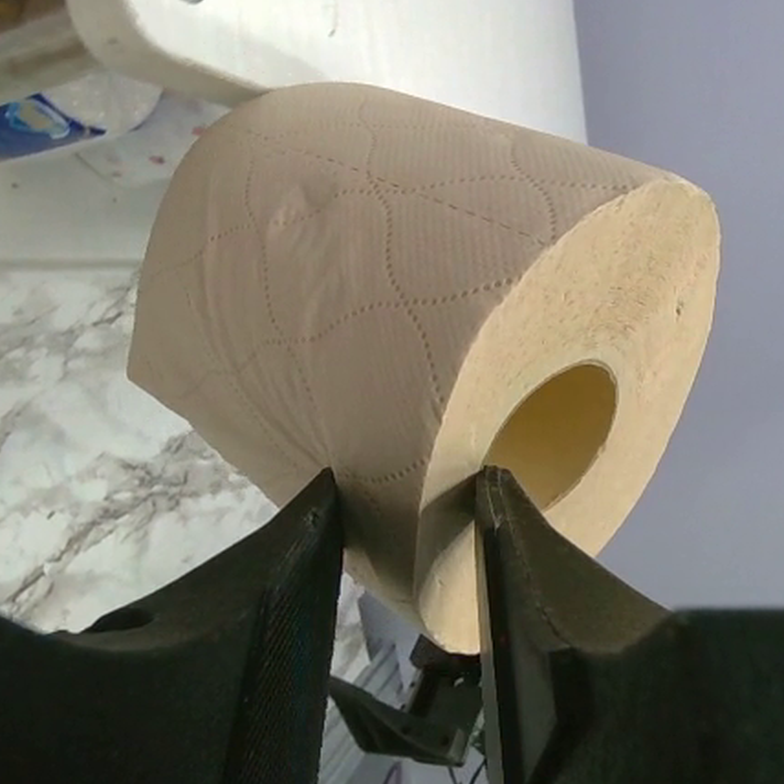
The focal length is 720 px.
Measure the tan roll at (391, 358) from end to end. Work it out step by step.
Actual size ~ 14.1 cm
Edges: (142, 280), (666, 444)
Size in the image = sqrt((666 - 142)**2 + (444 - 280)**2) = 549 px
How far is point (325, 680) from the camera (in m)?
0.103
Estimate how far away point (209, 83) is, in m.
0.172
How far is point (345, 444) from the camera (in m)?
0.130
